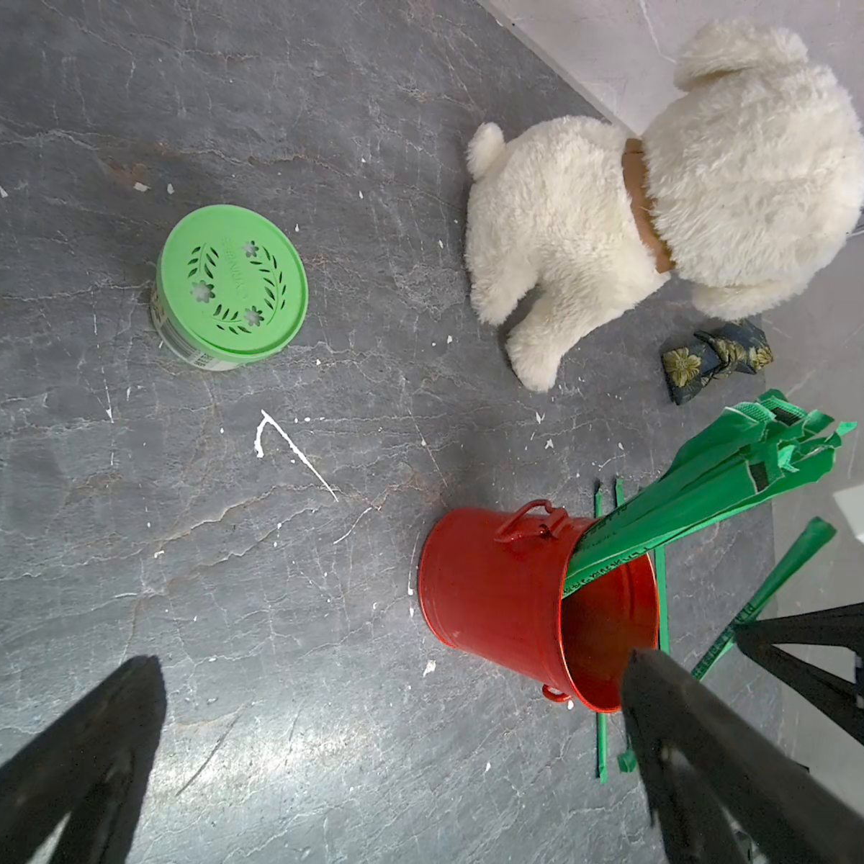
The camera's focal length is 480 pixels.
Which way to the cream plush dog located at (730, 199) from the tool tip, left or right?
right
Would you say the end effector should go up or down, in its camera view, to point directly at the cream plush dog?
up
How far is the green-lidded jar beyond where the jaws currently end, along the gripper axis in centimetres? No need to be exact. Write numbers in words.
sixteen centimetres
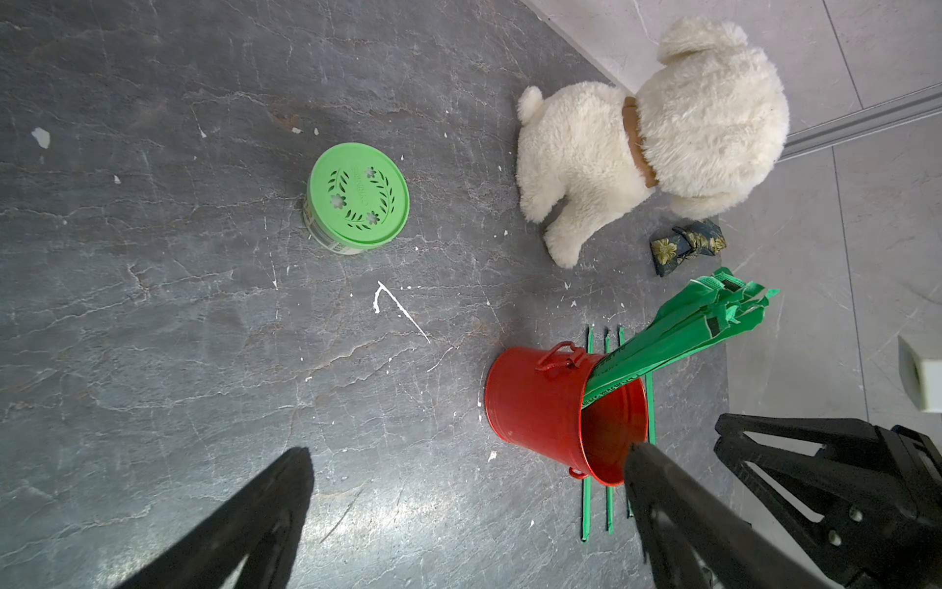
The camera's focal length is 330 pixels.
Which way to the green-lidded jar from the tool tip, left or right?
left
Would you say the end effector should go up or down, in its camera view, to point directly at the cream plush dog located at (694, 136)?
up
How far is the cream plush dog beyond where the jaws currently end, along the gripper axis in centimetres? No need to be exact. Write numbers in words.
twenty-three centimetres
